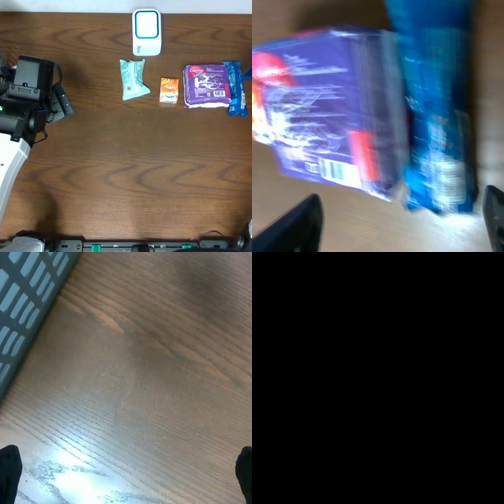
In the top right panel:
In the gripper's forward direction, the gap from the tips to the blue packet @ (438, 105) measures 0.06 m.
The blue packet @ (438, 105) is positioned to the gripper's right.
